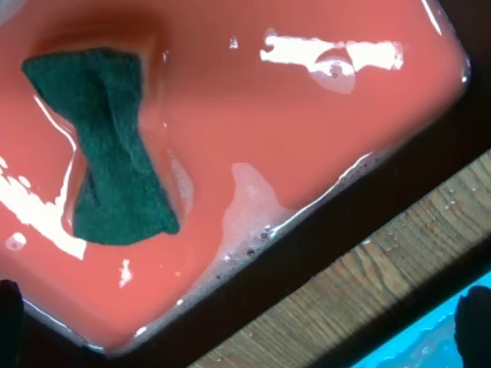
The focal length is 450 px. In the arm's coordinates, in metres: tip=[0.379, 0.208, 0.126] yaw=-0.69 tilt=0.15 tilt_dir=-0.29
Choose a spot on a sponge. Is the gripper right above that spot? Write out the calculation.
Sponge: at (84, 82)
Spot straight below the gripper: (202, 116)
Offset right in the image: about -0.046 m
Offset up in the image: about 0.024 m
Image right, in the arm's axes = (cos(yaw), sin(yaw)) = (cos(-0.69), sin(-0.69)) = (0.771, -0.637)
Image up, in the arm's axes = (-sin(yaw), cos(yaw)) = (0.637, 0.771)
Move = offset right * image right + offset up * image up = -0.046 * (0.771, -0.637) + 0.024 * (0.637, 0.771) = (-0.020, 0.048) m
Goal = tip + move = (0.379, 0.208) + (-0.020, 0.048) = (0.359, 0.256) m
Length of the move = sqrt((-0.020)^2 + 0.048^2) = 0.052 m
Lined up (within 0.02 m)? 0.052 >= 0.02, so no
